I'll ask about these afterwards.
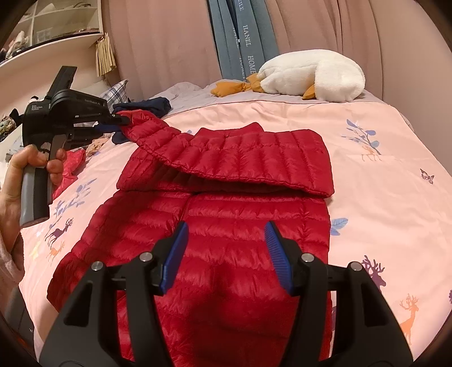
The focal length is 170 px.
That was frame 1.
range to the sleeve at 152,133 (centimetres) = 25.4
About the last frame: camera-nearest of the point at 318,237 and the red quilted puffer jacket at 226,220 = point at 318,237
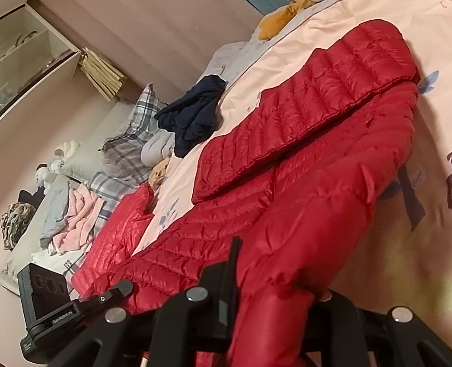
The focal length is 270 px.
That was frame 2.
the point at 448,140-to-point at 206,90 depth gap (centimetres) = 70.5
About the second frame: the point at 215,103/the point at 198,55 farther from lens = point at 198,55
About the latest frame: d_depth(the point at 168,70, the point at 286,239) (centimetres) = 154.7
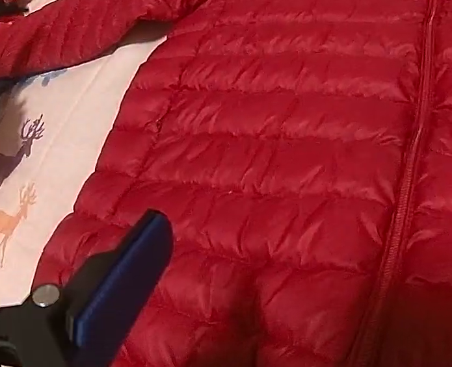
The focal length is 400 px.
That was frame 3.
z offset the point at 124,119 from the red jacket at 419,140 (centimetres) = 10.3
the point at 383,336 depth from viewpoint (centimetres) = 12.8
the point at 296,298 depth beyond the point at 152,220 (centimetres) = 4.3
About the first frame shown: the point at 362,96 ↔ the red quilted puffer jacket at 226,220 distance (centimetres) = 72.6
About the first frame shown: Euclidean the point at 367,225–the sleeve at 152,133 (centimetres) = 35.2
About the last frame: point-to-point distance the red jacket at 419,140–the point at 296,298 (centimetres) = 9.4
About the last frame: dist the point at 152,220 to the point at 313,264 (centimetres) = 7.6
